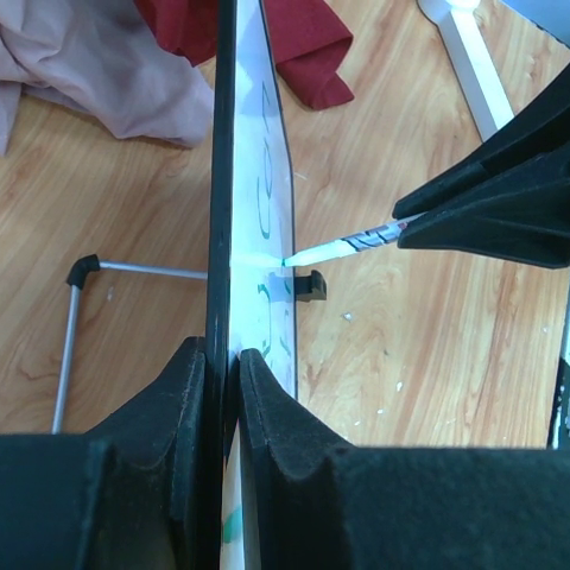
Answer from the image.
Question: Operator question: is the marker at pixel 384,234 on the right of the gripper? (Y/N)
Answer: Y

Question: I'd like the distance from the camera to the marker at pixel 384,234. No need to be exact.
Answer: It's about 26cm away.

